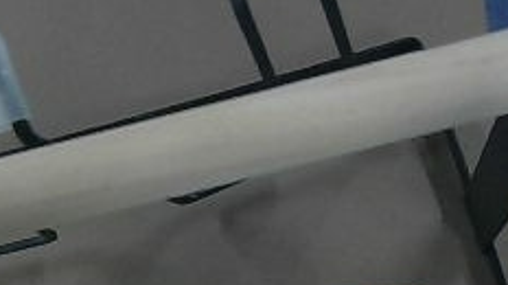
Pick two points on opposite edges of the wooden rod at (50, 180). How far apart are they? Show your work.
Physical size ≈ 1.4 cm
Endpoints: (43, 148), (62, 227)
Apparent size = √((62 − 43)² + (227 − 148)²) = 81 px
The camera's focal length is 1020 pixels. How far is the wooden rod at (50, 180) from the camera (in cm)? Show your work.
Distance from the camera = focal length × physical size ÷ apparent size = 1020 × 1.4 ÷ 81 = 17.6 cm
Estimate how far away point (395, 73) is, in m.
0.168
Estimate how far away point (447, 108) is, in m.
0.168
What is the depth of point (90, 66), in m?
0.368
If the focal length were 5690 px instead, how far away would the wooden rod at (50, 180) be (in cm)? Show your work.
Distance from the camera = focal length × physical size ÷ apparent size = 5690 × 1.4 ÷ 81 = 98.3 cm
